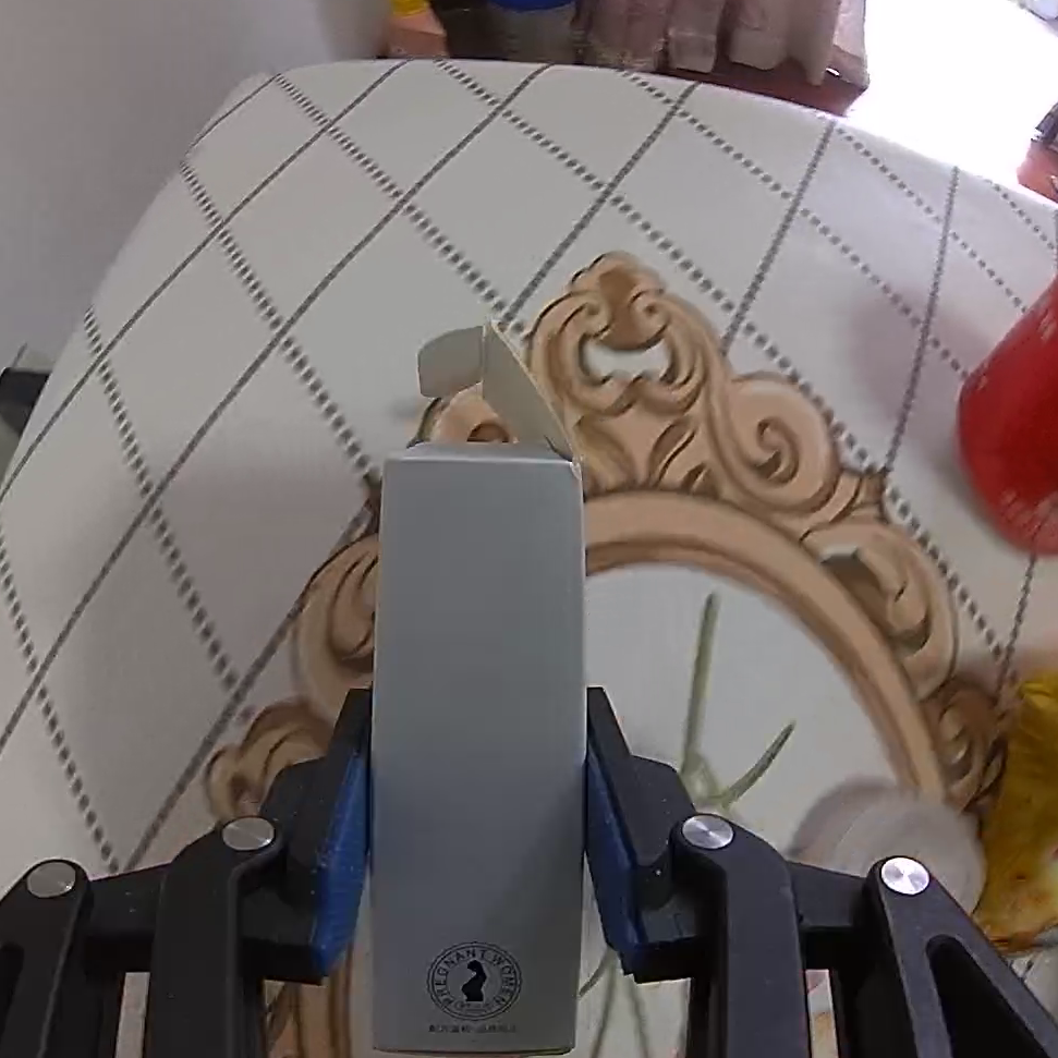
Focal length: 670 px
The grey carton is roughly 3.2 centimeters across.
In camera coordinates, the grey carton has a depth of 9.6 centimeters.
